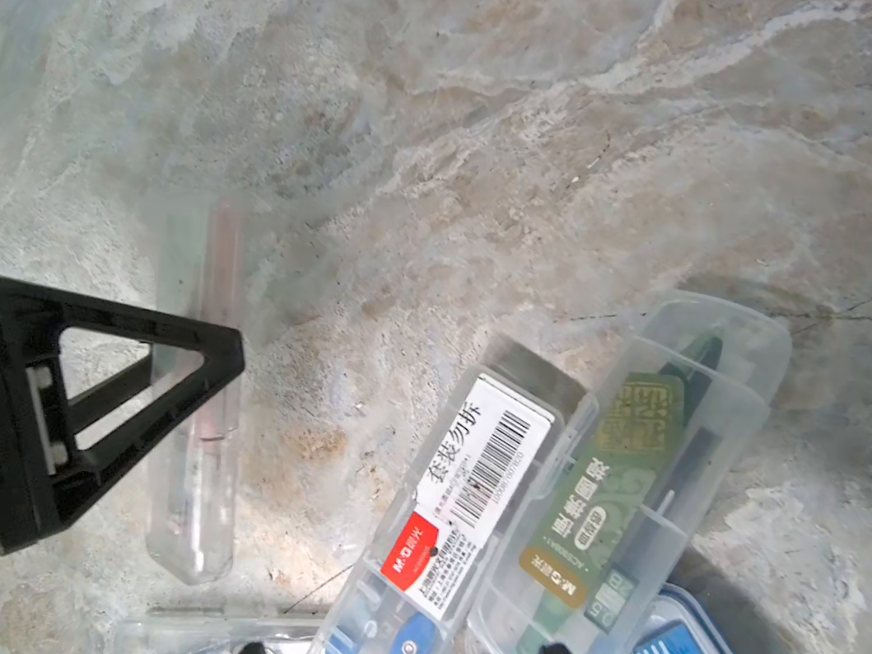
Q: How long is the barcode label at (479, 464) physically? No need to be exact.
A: I'd guess 3 in.
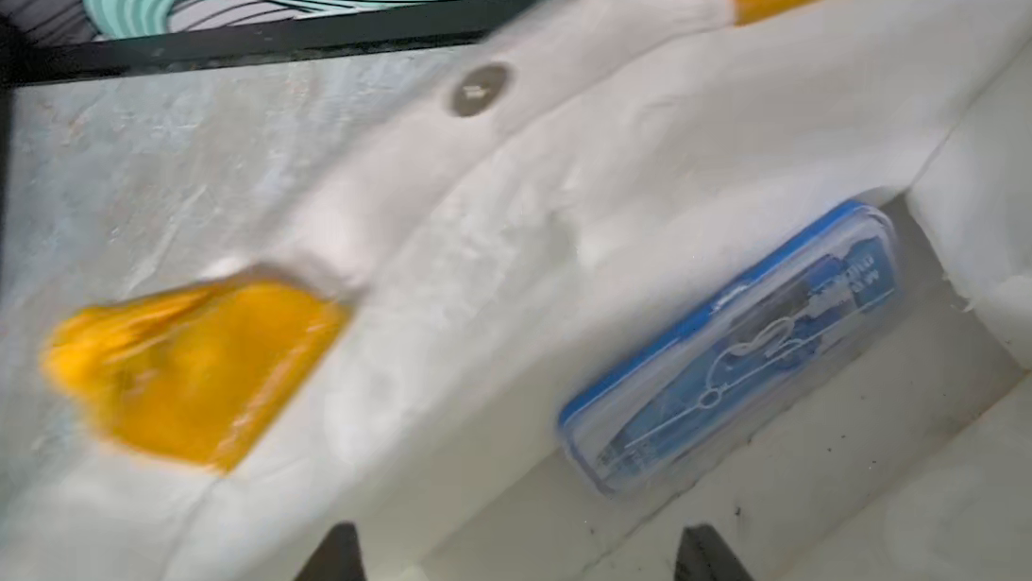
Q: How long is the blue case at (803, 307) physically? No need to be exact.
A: I'd guess 6 in.
